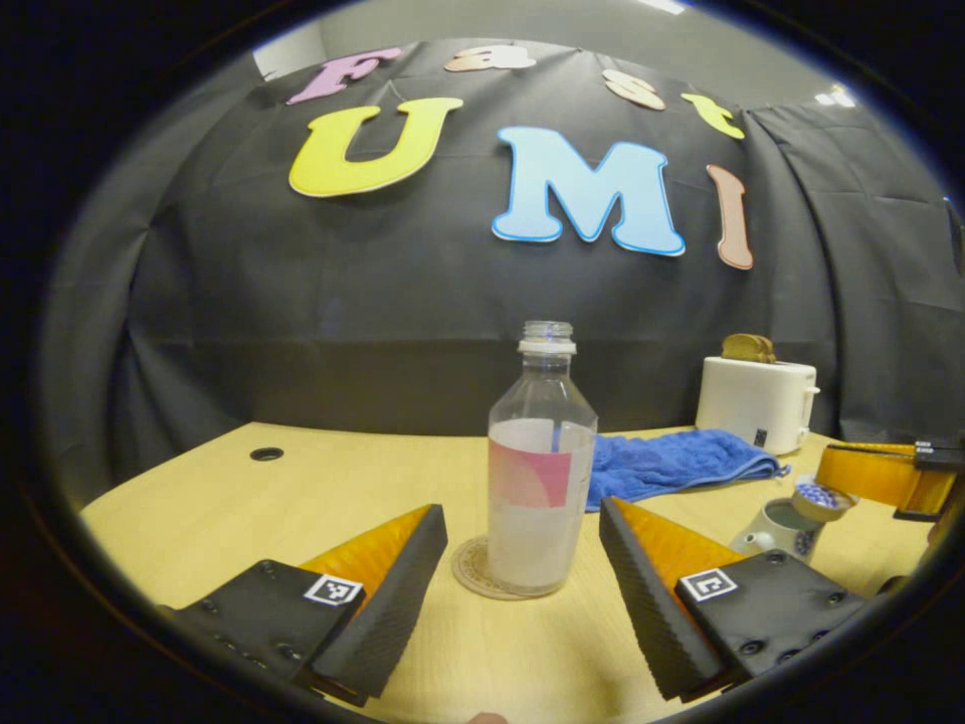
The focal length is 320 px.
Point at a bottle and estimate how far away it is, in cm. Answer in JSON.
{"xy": [543, 420], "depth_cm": 16.7}
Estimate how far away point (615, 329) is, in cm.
55.2
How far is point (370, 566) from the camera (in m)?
0.08
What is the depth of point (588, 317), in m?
0.54
